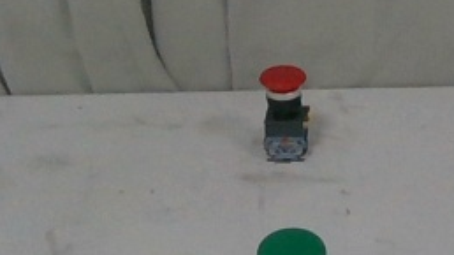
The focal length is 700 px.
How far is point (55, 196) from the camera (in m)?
0.569
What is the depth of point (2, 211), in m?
0.553
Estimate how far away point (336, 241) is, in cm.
51.1
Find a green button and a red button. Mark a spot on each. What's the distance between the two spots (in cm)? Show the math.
Green button: at (291, 252), depth ≈ 38.5 cm
Red button: at (278, 80), depth ≈ 57.1 cm
Offset in the image plane ≈ 10.7 cm
Depth offset = 57.1 - 38.5 = 18.6 cm
Straight-line distance = √(offset in the image plane² + depth offset²) = √(10.7² + 18.6²) = 21.5 cm
